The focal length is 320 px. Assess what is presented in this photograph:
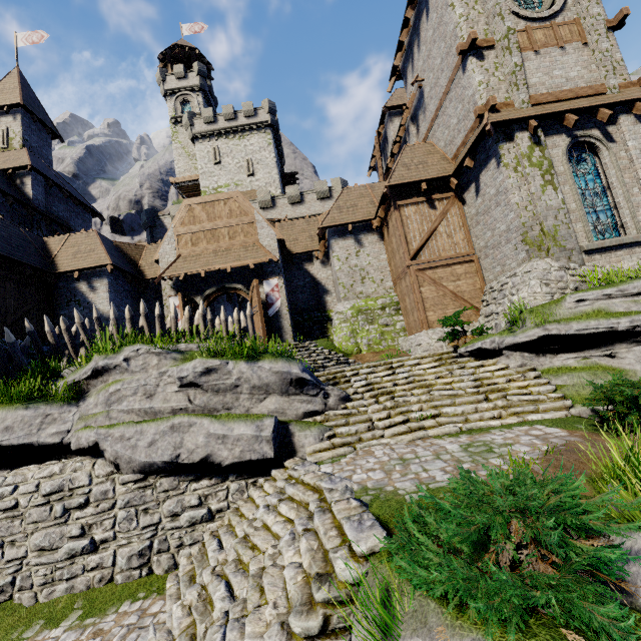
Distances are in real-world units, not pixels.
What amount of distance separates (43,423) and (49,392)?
1114 millimetres

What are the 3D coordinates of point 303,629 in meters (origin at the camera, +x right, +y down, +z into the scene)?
(-0.18, 3.29, 3.41)

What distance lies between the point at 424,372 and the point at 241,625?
821 cm

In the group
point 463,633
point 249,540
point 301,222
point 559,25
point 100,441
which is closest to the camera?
point 463,633

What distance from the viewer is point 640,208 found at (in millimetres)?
11180

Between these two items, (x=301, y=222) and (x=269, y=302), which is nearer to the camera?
(x=269, y=302)

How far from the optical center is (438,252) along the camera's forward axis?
46.2ft

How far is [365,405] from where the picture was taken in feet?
31.7

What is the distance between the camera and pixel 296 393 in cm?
912

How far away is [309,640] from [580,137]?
1606cm

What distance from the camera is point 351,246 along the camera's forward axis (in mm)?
17281

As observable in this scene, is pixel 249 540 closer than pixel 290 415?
Yes

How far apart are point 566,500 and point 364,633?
229 centimetres

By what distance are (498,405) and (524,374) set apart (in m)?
1.74

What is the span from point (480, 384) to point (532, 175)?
24.9 feet

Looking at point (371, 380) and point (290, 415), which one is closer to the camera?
point (290, 415)

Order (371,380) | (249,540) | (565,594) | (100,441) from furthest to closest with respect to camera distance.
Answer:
(371,380)
(100,441)
(249,540)
(565,594)

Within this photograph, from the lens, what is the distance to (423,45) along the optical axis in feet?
51.6

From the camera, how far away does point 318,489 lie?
6.06m

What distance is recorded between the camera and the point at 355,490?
17.9 ft

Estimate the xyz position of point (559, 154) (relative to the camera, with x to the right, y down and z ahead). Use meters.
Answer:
(8.58, -5.95, 11.51)

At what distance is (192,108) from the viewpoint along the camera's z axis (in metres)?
44.1

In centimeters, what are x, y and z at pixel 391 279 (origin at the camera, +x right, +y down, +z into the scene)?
(375, -215, 1700)
